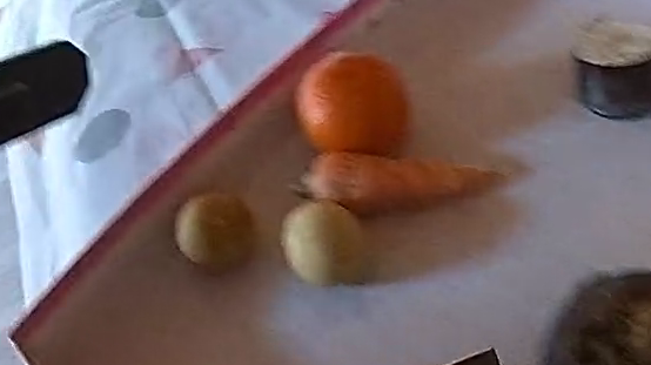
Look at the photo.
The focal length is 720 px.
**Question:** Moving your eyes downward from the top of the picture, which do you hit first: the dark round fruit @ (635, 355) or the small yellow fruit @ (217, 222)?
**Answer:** the small yellow fruit

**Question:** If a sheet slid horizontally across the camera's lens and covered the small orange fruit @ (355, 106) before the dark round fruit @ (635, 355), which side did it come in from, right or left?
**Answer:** left

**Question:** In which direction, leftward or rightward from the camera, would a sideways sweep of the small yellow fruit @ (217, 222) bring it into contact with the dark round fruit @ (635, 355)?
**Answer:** rightward

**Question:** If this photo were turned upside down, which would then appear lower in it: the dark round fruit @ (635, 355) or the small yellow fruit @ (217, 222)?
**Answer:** the small yellow fruit

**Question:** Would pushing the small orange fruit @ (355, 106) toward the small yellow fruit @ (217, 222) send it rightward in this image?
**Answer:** no

